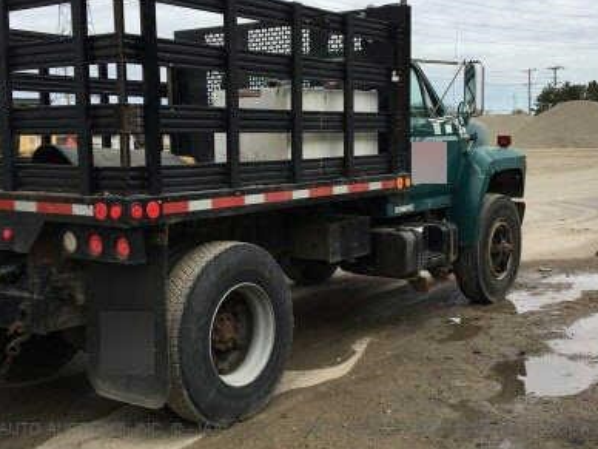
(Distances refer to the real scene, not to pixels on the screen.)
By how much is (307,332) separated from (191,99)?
228 centimetres

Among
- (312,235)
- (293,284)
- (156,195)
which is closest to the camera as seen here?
(156,195)

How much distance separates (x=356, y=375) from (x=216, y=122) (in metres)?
2.13

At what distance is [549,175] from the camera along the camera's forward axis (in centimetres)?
2793

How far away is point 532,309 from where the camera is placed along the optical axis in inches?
306

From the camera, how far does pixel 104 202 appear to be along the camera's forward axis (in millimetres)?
4168

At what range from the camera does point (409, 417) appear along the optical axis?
4897 millimetres

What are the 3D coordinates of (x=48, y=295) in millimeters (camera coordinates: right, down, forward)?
(-1408, 399, 4623)

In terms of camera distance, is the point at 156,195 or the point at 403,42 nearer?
the point at 156,195

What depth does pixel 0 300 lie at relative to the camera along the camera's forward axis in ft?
15.5

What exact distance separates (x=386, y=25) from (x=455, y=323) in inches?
104

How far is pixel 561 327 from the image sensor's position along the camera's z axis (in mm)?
7048

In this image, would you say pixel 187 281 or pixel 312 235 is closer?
pixel 187 281

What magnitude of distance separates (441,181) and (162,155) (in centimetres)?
334

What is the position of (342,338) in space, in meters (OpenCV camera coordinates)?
(0.36, 0.94, 6.78)

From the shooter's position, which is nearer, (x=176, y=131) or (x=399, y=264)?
(x=176, y=131)

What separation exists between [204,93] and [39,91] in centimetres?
113

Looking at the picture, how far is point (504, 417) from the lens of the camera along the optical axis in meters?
4.88

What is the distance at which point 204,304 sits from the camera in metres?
4.55

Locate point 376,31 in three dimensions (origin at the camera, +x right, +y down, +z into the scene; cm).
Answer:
(58, -144, 619)

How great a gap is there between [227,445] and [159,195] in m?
1.43

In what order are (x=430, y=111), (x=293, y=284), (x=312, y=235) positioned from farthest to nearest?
1. (x=293, y=284)
2. (x=430, y=111)
3. (x=312, y=235)

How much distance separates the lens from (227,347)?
5.02 metres
